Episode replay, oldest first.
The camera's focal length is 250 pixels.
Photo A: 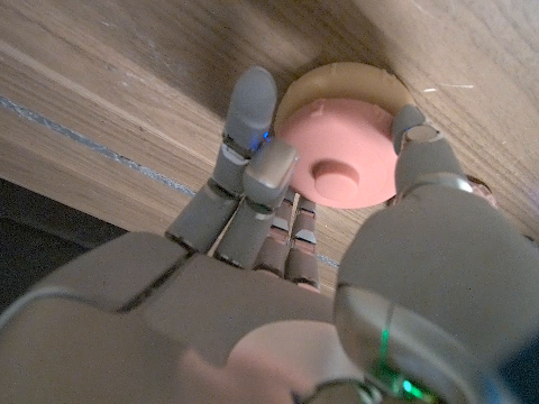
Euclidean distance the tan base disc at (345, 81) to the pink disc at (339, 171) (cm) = 4.2
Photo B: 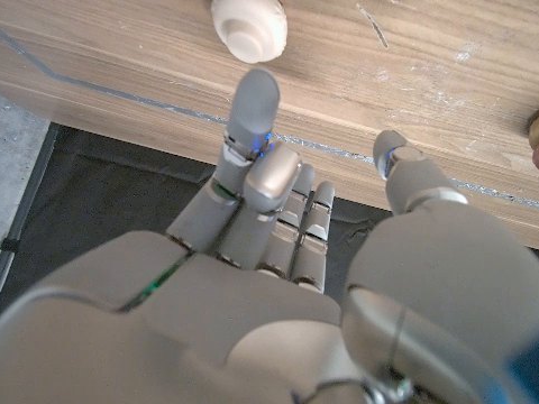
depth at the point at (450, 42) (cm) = 14.9
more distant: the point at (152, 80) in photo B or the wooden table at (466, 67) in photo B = point at (152, 80) in photo B
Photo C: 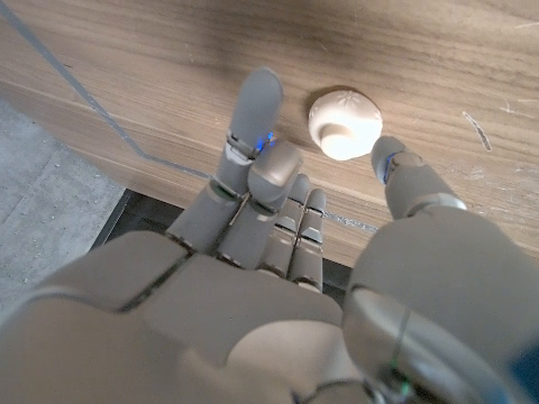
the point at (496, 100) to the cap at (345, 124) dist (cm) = 7.8
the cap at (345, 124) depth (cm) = 15.5
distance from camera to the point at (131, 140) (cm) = 36.6
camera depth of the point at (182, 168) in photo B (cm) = 59.3
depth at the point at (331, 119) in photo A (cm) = 11.9
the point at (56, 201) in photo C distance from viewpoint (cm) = 54.0
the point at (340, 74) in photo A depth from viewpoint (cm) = 12.7
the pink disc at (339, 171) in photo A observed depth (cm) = 13.0
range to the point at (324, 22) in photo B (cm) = 16.4
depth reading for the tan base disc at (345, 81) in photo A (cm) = 12.4
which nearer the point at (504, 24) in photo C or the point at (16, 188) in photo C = point at (504, 24) in photo C
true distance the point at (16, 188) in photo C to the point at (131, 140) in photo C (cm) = 27.4
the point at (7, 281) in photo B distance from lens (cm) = 57.4
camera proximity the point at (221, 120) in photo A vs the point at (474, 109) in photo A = point at (474, 109) in photo A
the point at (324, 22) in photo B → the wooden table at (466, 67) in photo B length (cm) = 10.1
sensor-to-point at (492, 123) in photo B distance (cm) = 20.4
